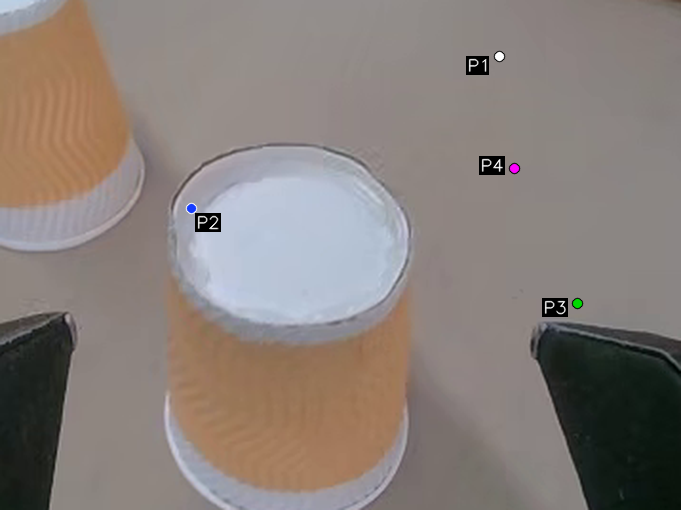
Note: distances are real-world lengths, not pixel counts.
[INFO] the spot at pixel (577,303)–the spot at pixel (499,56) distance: 12.9 centimetres.
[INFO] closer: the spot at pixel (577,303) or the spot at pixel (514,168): The spot at pixel (577,303).
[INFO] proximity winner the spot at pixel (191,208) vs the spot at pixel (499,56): The spot at pixel (191,208).
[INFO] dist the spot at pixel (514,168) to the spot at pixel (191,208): 16.4 centimetres.
